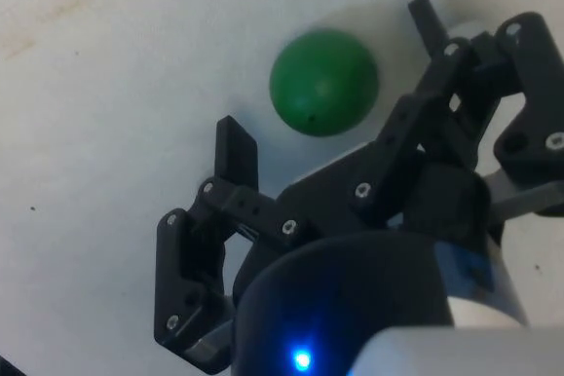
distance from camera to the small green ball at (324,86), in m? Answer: 0.218
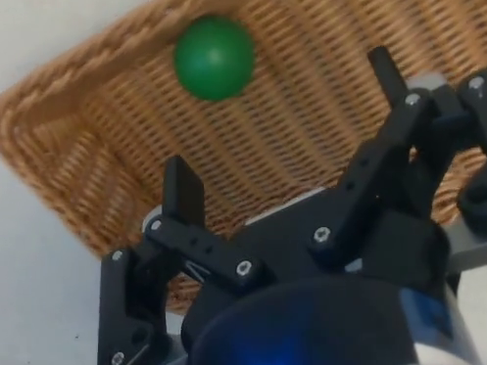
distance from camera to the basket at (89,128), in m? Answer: 0.382
